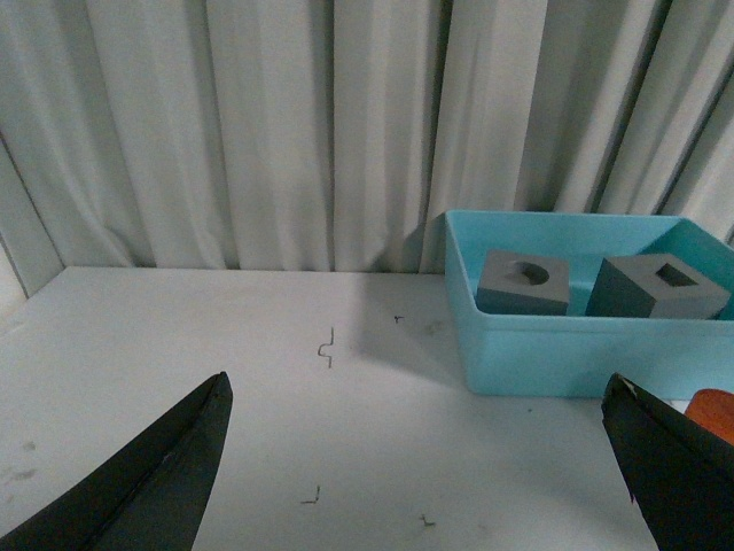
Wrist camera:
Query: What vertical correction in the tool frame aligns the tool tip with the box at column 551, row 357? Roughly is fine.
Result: For the arm to point straight at the box at column 551, row 357, its up/down shift in the gripper frame is 8 inches down.
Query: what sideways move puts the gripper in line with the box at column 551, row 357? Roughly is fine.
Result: 6 inches right to line up with the box at column 551, row 357.
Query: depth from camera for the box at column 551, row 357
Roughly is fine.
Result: About 17 inches from the camera.
